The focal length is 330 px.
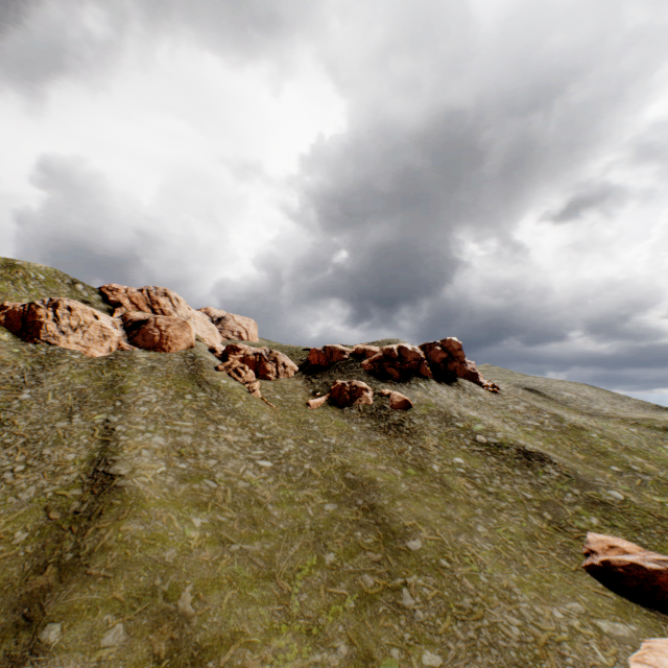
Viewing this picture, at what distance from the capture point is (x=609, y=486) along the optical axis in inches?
1329

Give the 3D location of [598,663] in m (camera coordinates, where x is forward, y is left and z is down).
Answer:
(17.80, -14.10, 17.55)

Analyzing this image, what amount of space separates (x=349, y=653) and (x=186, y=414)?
2628cm

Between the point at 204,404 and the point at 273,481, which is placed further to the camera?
the point at 204,404

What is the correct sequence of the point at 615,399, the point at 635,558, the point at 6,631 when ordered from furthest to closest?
the point at 615,399 > the point at 635,558 > the point at 6,631

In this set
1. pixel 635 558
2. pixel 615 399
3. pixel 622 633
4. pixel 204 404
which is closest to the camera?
pixel 622 633

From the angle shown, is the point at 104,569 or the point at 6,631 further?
the point at 104,569

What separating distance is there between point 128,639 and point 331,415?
99.7 ft

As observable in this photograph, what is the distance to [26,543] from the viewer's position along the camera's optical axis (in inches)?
786

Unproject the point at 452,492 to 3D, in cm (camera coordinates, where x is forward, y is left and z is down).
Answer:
(3138, -1113, 1485)

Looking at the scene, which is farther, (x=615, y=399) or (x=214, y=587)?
(x=615, y=399)

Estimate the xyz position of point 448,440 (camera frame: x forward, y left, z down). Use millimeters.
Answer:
(39562, -13538, 12672)

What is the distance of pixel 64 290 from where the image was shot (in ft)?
204

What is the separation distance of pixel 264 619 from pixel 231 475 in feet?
41.4

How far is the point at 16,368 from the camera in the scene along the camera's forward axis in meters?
36.9

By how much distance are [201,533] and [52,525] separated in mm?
9124

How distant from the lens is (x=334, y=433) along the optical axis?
40094mm

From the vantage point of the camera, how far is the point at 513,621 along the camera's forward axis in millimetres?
19250

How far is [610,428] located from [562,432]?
1056 centimetres

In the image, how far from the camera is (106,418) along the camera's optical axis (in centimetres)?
3216

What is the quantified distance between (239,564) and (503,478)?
26711 mm

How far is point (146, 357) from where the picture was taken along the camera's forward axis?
46906 mm

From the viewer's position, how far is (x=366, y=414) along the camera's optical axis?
44.6 meters
